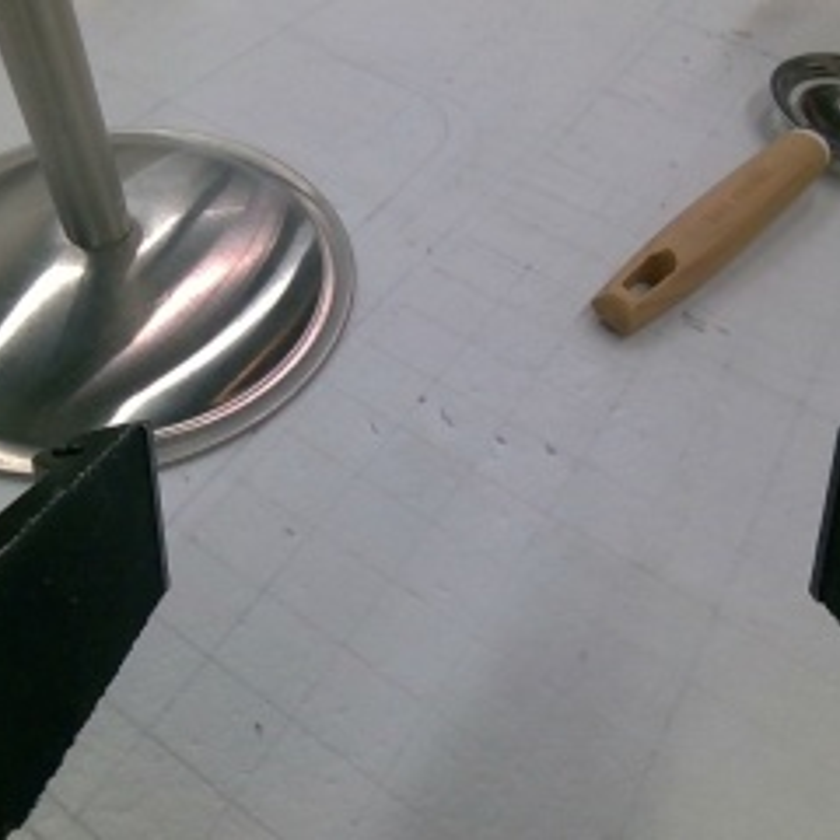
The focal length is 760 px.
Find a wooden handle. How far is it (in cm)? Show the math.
Position in the image: (715, 229)
Edges: (690, 205), (734, 254)
Size in the image = √((734 - 690)² + (254 - 205)²) = 66 px
True size ≈ 2.2 cm
Depth = focal length · true size / size in the image = 760 · 2.2 / 66 = 25.3 cm
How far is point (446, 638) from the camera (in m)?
0.179
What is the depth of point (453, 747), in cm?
16.5
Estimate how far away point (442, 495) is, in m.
0.201
